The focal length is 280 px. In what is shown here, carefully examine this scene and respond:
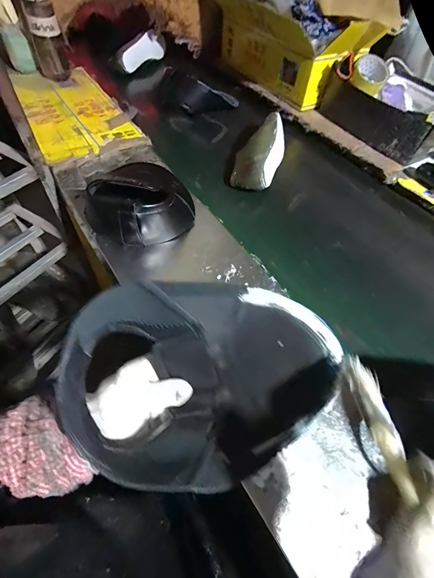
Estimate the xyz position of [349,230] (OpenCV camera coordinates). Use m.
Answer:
(0.339, -0.151, 0.716)

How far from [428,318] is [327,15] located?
2.451 feet

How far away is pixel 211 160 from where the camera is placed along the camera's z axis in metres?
0.777

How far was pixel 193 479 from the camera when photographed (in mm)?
239

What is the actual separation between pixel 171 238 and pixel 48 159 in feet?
1.059

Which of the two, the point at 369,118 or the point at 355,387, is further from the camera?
the point at 369,118

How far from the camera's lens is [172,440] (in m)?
0.281

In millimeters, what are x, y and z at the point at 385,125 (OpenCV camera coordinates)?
(413, -401, 676)

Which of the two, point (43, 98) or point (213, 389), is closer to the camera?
point (213, 389)

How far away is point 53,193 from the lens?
590 mm

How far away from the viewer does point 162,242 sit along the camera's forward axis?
0.494 meters

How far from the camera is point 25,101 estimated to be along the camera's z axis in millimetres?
695

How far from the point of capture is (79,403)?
0.275 metres

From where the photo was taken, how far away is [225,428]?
11.24 inches

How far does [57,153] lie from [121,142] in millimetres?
139

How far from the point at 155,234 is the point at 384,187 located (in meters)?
0.572

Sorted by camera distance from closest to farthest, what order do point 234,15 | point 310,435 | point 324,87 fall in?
point 310,435, point 324,87, point 234,15

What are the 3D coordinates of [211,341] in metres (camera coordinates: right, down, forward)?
(-0.006, 0.054, 0.288)

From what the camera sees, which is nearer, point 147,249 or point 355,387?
point 355,387

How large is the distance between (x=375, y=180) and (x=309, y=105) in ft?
1.066

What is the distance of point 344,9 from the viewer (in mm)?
659

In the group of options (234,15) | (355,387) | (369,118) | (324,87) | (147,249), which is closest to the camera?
(355,387)

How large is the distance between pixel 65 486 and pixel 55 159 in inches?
22.92
